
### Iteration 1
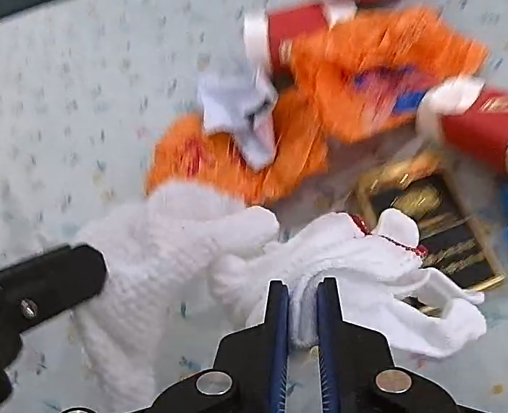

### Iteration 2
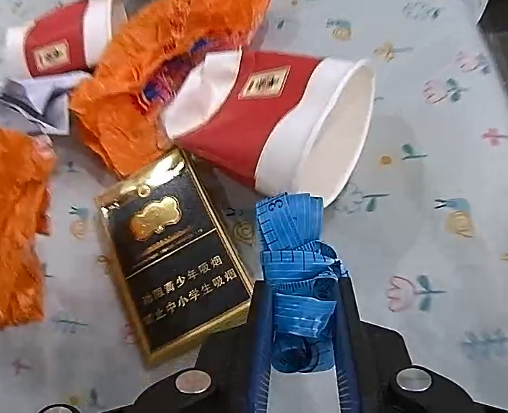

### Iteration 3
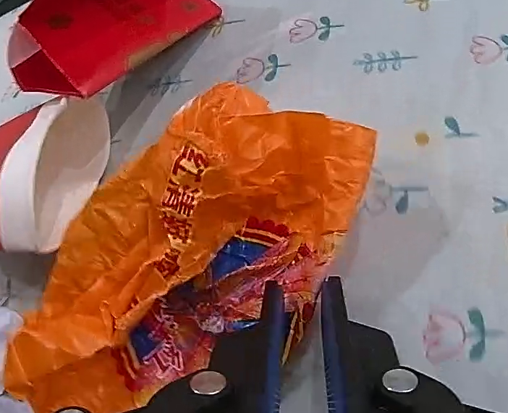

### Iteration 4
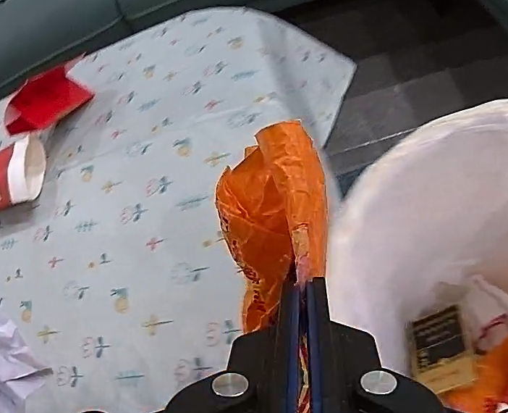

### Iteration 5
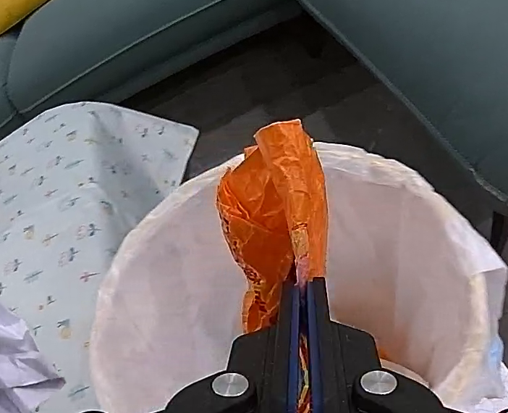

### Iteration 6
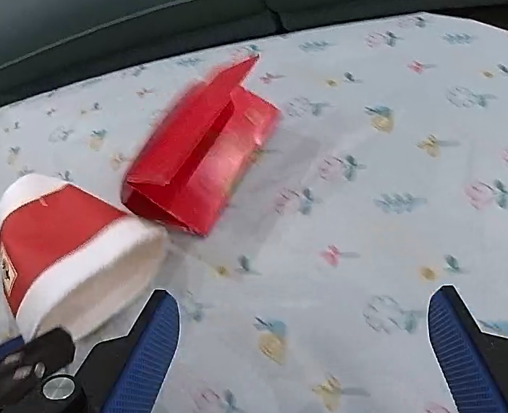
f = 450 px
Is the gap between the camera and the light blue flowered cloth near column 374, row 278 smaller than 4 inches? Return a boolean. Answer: false
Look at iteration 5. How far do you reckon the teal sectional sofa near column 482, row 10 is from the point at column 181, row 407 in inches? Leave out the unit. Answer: 22.0
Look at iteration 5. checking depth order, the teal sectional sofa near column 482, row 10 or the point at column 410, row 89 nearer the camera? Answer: teal sectional sofa near column 482, row 10
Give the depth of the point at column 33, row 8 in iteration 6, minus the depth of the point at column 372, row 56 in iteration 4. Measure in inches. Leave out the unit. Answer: -11.1
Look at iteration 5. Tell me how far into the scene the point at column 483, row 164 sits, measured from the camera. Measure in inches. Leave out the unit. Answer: 17.2
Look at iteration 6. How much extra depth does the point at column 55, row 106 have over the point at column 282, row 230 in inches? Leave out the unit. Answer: 5.2
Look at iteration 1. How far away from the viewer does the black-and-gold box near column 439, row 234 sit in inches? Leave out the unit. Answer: 8.9
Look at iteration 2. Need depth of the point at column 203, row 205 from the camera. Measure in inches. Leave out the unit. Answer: 8.1
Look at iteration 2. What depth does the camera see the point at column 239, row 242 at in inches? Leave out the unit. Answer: 8.1
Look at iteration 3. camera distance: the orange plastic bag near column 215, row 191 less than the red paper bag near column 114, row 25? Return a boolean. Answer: true
